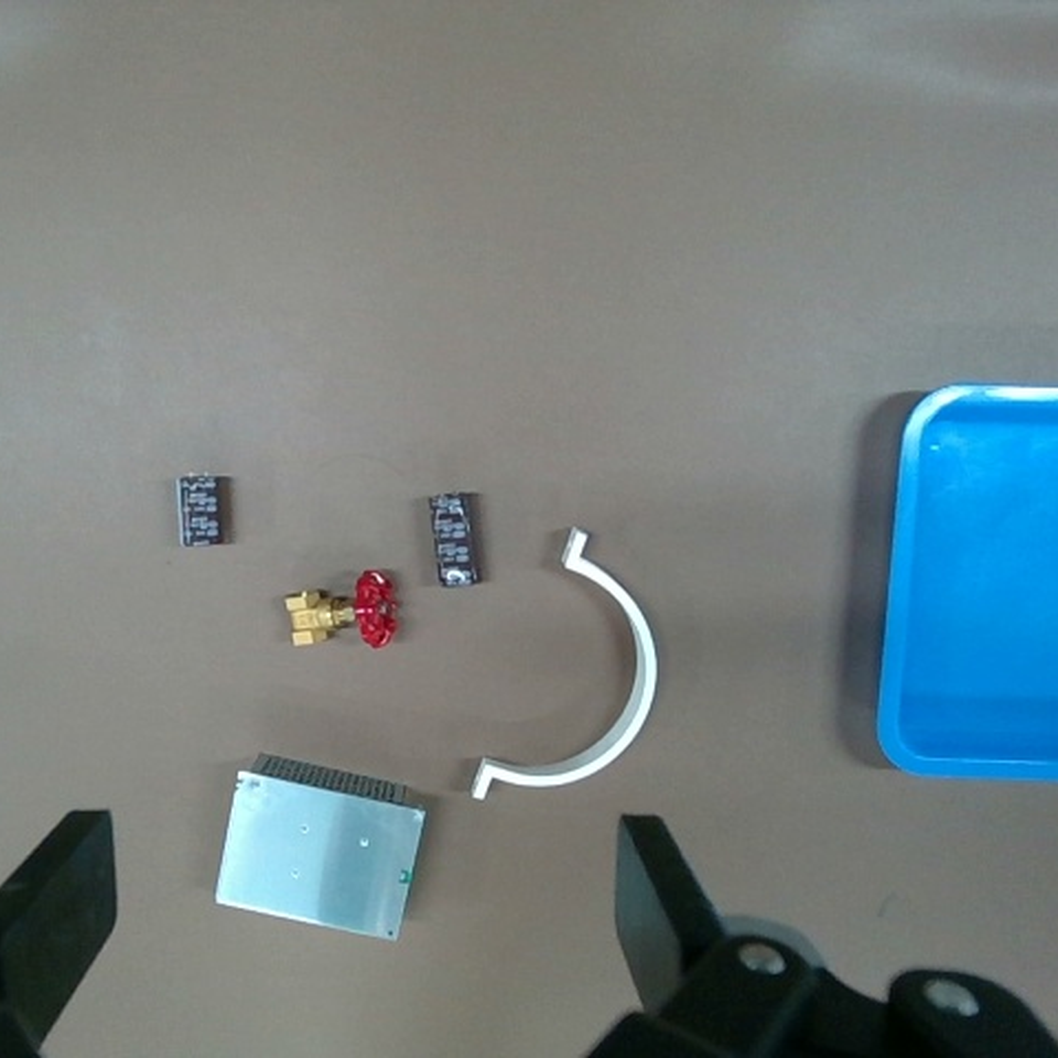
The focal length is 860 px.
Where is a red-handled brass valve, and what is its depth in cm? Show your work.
Location: (316, 611)
Edge pixels: (287, 609), (395, 609)
Apparent size = 395 - 287 = 108 px
True size ≈ 7.4 cm
Depth = focal length * true size / apparent size = 860 * 7.4 / 108 = 58.9 cm
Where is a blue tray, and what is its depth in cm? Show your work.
Location: (1001, 596)
Edge pixels: (997, 386), (997, 776)
Apparent size = 776 - 386 = 390 px
True size ≈ 26.1 cm
Depth = focal length * true size / apparent size = 860 * 26.1 / 390 = 57.6 cm
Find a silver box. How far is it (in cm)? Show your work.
Location: (320, 838)
Edge pixels: (229, 826), (412, 865)
Apparent size = sqrt((412 - 229)^2 + (865 - 826)^2) = 187 px
True size ≈ 12.8 cm
Depth = focal length * true size / apparent size = 860 * 12.8 / 187 = 58.9 cm
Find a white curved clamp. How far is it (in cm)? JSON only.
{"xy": [605, 750], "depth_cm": 58.5}
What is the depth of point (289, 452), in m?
0.589
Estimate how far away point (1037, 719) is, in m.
0.596
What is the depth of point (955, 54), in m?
0.554
